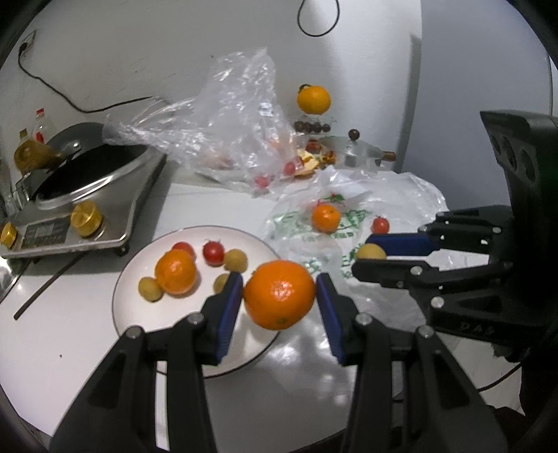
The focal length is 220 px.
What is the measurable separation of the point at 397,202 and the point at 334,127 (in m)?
0.517

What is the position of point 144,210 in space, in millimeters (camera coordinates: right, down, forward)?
(-238, -26, 327)

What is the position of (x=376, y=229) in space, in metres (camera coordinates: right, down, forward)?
(0.149, 0.006, 0.300)

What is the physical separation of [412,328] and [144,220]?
0.403 metres

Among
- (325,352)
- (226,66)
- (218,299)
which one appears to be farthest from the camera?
(226,66)

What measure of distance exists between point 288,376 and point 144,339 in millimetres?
129

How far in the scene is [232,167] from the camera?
1.239ft

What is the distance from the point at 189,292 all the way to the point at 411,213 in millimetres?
348

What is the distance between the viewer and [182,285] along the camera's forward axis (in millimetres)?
179

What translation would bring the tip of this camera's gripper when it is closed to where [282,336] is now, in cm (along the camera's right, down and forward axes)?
(0.5, 6.6, 4.4)

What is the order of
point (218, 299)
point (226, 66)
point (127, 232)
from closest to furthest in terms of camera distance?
point (218, 299) < point (127, 232) < point (226, 66)

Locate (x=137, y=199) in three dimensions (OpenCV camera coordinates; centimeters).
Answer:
(-17.3, -3.1, 22.2)

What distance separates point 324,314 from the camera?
0.307ft

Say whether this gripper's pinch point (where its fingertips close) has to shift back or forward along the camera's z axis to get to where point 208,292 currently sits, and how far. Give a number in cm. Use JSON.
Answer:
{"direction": "forward", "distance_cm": 7.3}

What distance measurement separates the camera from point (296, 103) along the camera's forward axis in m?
0.621

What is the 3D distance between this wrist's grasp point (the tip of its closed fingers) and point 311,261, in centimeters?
13.3

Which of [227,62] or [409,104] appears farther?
[409,104]

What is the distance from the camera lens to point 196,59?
0.437 m

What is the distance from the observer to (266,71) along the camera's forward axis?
32.7 centimetres

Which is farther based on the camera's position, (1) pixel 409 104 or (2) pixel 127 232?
(1) pixel 409 104

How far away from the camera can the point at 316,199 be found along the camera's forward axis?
29.1cm

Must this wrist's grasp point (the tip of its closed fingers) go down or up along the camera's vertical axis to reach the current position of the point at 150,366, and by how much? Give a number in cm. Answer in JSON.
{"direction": "down", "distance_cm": 1.9}

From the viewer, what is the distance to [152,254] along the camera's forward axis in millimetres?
214

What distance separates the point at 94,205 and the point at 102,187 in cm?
9.1

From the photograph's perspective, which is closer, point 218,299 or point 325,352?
point 218,299

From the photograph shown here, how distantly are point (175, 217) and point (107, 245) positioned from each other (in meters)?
0.148

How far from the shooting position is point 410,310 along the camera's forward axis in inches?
7.66
